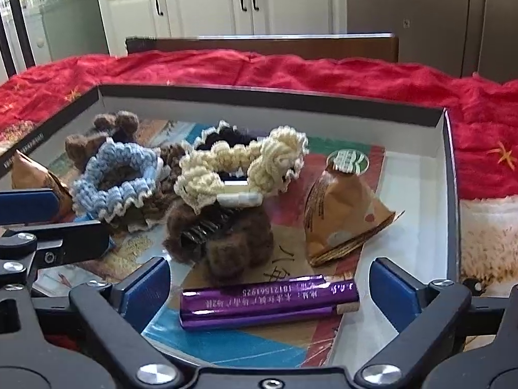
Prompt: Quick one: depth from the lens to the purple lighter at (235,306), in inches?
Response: 6.4 inches

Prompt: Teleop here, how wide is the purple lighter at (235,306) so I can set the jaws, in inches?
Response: 0.7 inches

